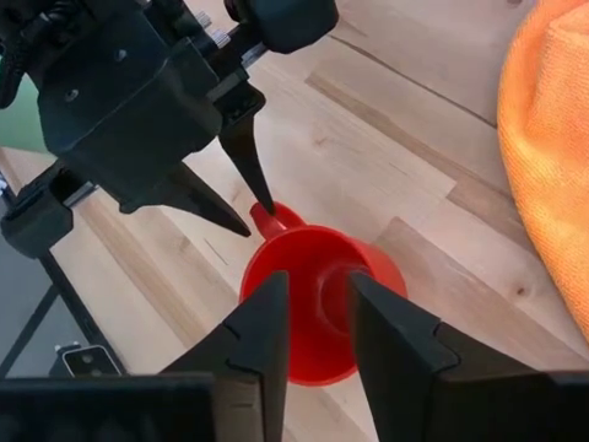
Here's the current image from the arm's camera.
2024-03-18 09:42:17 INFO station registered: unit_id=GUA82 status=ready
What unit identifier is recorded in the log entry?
GUA82
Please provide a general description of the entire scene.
A red mug rests on a light wooden surface, with a black robotic gripper positioned close to its handle. The dark fingers of the gripper nearest the camera extend in from the bottom edge. An orange cloth lies on the right-hand side.
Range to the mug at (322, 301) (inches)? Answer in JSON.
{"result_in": 11.2}
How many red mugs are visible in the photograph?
One.
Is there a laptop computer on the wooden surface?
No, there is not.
